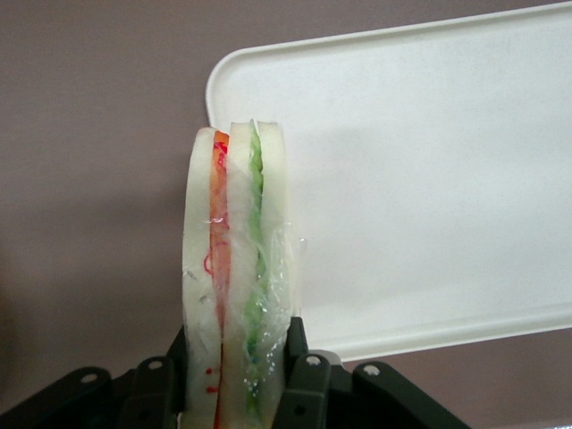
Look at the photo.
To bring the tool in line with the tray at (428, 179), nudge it right.
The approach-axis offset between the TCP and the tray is 13.6 centimetres.
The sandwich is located 5.1 centimetres from the end effector's fingertips.
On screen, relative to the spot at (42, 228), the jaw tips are lower.
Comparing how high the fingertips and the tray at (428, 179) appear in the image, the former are lower.
